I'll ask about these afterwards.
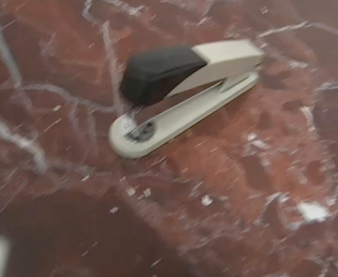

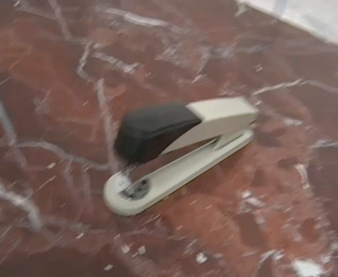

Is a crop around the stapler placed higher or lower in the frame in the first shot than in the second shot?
higher
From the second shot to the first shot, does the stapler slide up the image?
yes
